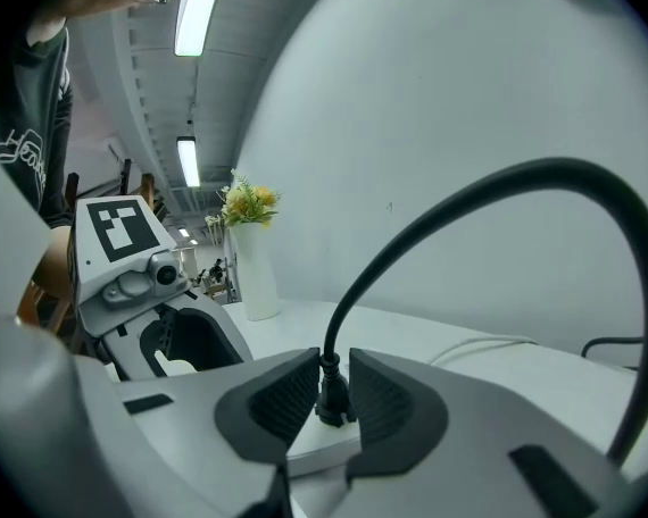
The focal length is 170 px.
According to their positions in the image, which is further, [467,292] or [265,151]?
[265,151]

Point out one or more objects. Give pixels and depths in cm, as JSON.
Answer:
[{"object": "plug", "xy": [333, 401], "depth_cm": 10.3}]

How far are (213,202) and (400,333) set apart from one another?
4622mm

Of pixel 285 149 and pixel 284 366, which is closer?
pixel 284 366

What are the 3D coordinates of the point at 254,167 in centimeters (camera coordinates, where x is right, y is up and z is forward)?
(-57.1, 74.4, 126.0)

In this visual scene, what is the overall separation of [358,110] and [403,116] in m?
0.14

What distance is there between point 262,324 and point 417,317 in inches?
13.50

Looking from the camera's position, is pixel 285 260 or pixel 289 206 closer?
pixel 289 206

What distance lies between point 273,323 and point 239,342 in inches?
9.71

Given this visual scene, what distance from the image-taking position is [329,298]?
55.3 cm

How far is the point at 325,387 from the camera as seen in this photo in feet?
0.34

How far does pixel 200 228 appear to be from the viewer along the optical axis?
157.36 inches

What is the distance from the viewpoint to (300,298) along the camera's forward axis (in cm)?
75.0

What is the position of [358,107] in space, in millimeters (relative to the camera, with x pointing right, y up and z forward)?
(82, 380, 344)

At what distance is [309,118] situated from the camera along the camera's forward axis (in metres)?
0.53

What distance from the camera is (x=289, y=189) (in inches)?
28.40

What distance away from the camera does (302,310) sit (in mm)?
447

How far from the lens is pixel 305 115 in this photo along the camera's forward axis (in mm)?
548
